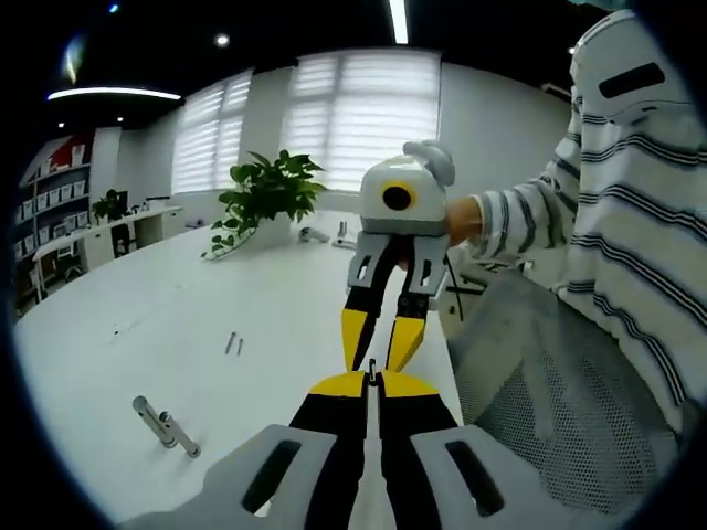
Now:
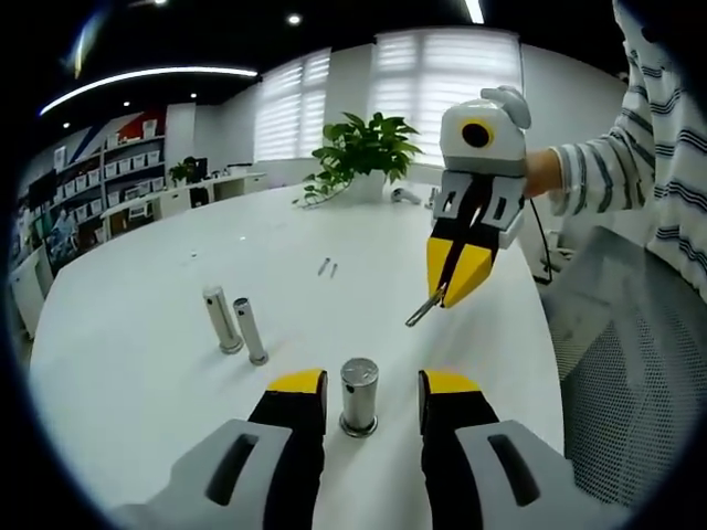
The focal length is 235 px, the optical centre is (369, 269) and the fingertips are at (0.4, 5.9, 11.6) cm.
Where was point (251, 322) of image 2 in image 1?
[176, 430]
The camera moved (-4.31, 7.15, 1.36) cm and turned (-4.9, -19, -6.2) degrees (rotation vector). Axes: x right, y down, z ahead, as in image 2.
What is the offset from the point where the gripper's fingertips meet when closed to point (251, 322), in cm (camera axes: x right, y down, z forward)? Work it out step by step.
In image 1: (176, 430)
Lens distortion: too large to triangulate
Depth ≈ 16.3 cm
Right of the camera ≈ -9.2 cm
Down from the camera ≈ 4.1 cm
From the fingertips = (right, down, depth) - fingertips = (-9.2, 4.1, 16.3) - (0.4, 5.9, 11.6) = (-9.6, -1.8, 4.7) cm
Would the fingertips close on that exact spot? no
